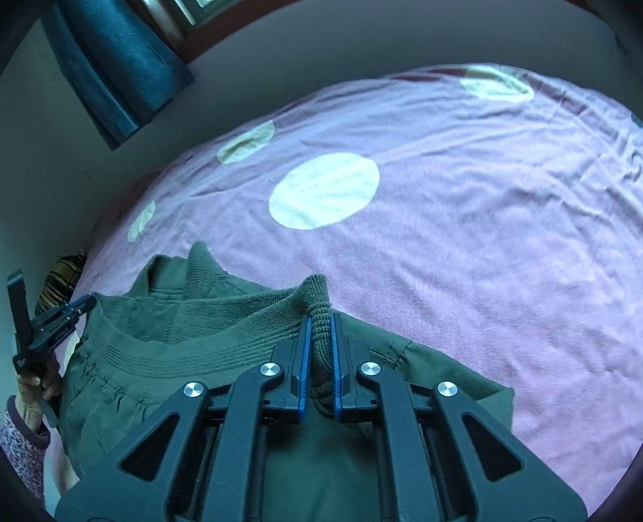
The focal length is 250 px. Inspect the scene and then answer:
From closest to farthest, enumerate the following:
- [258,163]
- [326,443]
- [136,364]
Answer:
[326,443], [136,364], [258,163]

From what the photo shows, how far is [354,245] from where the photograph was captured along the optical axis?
0.169 m

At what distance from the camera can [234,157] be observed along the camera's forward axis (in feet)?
1.072

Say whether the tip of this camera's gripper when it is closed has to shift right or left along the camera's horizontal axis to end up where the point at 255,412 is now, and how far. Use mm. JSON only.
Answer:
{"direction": "left", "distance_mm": 19}

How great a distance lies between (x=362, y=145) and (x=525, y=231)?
170 millimetres

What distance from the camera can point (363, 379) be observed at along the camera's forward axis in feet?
0.238

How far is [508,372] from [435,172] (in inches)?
6.02

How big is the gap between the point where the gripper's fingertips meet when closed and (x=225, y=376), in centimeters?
6.9

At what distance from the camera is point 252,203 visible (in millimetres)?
244

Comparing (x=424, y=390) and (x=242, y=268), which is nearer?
(x=424, y=390)

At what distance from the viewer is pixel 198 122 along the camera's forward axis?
526 mm

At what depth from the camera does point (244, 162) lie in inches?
11.95

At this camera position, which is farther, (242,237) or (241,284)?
(242,237)

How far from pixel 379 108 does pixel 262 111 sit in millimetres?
358

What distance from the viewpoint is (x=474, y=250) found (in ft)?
0.433

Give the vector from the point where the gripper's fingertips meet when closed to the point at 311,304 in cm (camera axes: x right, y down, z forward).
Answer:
(-0.6, -1.4, -0.9)

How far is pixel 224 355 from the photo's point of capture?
138 mm

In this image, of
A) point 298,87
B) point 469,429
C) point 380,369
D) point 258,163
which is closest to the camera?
point 469,429

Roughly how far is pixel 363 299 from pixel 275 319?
5.3 centimetres

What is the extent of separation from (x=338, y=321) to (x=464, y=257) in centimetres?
8.8

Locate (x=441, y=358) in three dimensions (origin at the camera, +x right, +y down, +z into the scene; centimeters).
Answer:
(5.7, 4.7, 10.0)

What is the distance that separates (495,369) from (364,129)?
24.9 cm

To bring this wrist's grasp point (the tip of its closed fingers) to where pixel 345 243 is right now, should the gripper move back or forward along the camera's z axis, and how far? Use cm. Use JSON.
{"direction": "forward", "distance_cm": 4.4}

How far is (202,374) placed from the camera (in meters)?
0.134

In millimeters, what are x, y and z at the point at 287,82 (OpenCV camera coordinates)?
(-73, -381, 431)

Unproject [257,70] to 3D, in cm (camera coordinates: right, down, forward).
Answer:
(-14.1, -41.5, 41.3)

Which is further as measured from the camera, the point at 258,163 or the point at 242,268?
the point at 258,163
